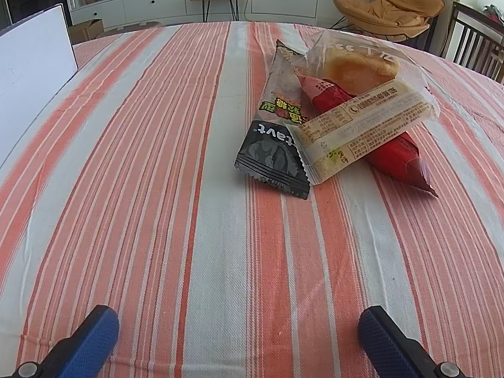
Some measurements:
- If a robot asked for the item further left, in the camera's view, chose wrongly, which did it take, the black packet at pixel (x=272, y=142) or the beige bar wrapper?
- the beige bar wrapper
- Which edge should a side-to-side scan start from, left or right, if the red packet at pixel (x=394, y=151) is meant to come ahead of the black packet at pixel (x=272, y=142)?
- right
